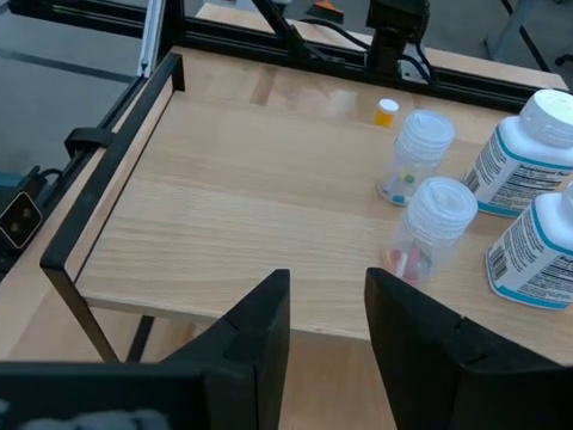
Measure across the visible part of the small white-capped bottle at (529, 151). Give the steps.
Physical size ≈ 5.4 cm
Edge pixels: (499, 123), (561, 181)
Size in pixels = √((561 − 499)² + (181 − 123)²) = 85 px
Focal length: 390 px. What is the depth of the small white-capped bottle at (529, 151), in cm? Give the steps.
Depth = focal length × physical size / size in pixels = 390 × 5.4 / 85 = 24.8 cm
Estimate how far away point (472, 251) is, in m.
0.256
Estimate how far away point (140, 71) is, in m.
0.581
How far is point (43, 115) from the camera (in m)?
1.663
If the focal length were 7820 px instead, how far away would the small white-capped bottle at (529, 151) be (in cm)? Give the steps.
Depth = focal length × physical size / size in pixels = 7820 × 5.4 / 85 = 496.8 cm
